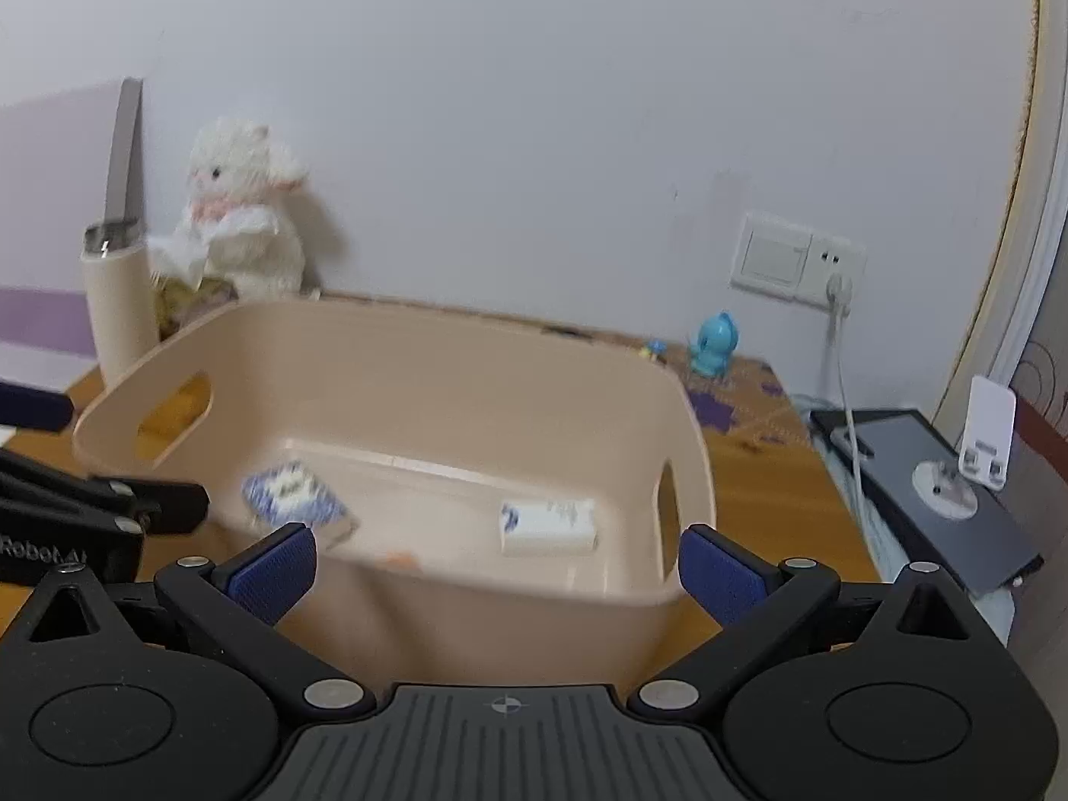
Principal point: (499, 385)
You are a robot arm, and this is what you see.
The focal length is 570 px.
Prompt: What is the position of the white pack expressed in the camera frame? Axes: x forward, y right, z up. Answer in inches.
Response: [14.1, 1.2, -3.3]

